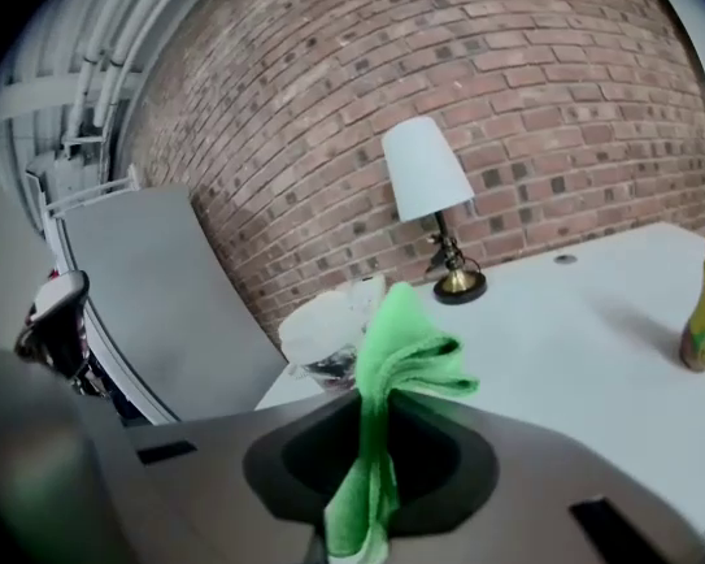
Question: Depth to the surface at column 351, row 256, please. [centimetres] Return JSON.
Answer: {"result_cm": 62.1}

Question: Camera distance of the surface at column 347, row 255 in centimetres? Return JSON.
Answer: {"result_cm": 62.4}

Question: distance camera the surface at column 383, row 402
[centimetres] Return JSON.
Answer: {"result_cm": 9.6}

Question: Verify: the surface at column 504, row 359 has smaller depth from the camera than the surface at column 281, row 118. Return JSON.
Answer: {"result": true}

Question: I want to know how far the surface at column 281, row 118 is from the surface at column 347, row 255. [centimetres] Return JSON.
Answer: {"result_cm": 48.0}

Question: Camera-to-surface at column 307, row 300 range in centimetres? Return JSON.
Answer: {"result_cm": 77.6}

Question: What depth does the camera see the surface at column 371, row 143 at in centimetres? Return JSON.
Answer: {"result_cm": 45.6}

